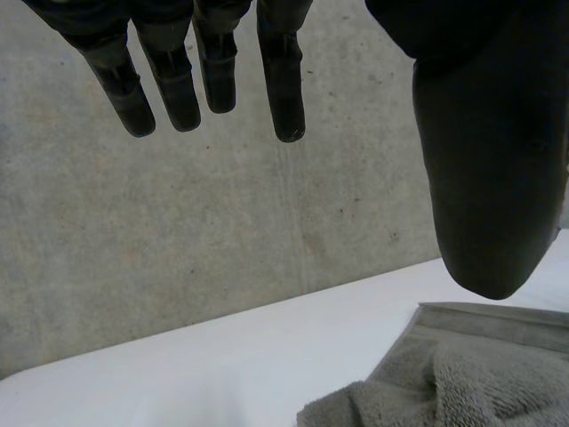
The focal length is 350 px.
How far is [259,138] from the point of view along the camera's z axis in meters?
0.646

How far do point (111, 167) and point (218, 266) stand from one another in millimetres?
254

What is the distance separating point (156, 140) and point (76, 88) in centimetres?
14.5

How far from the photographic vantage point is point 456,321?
480 millimetres

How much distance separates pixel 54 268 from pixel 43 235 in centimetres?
5.9

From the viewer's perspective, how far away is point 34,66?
545 mm

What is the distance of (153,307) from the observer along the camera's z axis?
636 millimetres

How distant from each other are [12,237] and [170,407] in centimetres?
38.8

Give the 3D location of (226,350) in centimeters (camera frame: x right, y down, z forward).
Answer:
(-9.3, 21.1, 54.6)

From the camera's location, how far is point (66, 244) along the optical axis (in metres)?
0.587

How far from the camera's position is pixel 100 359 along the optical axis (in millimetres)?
584

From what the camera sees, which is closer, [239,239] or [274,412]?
[274,412]

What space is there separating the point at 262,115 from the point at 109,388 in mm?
504

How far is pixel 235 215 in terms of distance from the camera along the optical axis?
653mm

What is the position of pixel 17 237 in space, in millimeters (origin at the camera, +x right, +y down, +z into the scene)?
(-441, 35, 568)

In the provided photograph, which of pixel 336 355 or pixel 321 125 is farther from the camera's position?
pixel 321 125

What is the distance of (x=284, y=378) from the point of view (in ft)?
1.486

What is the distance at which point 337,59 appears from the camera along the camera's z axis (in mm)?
665

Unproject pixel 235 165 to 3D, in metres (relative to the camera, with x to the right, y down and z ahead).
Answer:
(-0.092, -0.093, 0.642)

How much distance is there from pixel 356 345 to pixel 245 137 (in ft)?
1.308
